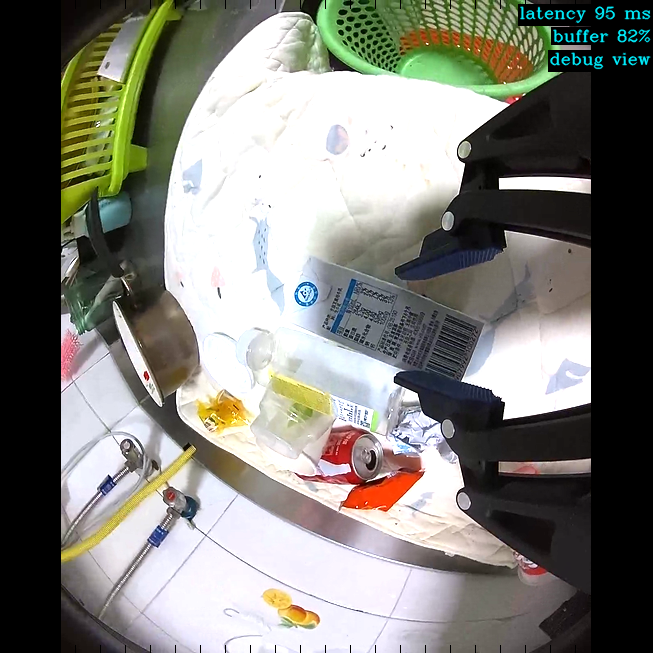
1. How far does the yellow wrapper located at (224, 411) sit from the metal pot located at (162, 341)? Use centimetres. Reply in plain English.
I'd say 14.4 centimeters.
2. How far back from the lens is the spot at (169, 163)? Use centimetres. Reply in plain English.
Its depth is about 21.7 centimeters.
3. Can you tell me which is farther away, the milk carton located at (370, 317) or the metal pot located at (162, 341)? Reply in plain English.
I think the metal pot.
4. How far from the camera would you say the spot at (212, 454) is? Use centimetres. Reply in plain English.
37.3 centimeters, roughly.
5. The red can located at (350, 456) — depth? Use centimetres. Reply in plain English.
The depth is 23.7 centimeters.
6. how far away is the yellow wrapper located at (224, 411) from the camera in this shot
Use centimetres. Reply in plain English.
Its depth is about 35.2 centimeters.
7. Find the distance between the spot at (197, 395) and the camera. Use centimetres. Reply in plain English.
Around 43.0 centimeters.
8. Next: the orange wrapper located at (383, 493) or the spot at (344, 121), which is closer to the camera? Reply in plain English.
I'd say the spot at (344, 121).
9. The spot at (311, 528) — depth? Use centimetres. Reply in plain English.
Somewhere near 30.0 centimeters.
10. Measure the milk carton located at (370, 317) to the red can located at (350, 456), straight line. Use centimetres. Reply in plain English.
Estimated: 17.6 centimeters.
